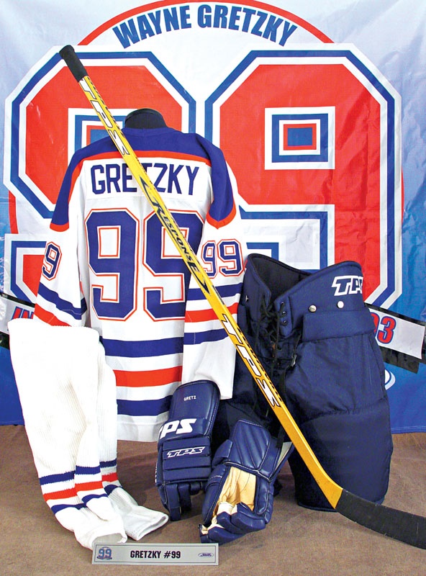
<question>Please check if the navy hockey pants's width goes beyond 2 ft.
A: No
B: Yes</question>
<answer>A</answer>
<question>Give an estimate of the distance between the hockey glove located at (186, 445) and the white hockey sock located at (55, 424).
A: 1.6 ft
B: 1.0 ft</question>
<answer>B</answer>
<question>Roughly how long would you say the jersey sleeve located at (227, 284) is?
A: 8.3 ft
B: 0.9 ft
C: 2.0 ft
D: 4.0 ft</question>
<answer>C</answer>
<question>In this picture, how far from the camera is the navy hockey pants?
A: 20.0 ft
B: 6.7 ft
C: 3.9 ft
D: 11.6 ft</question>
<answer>B</answer>
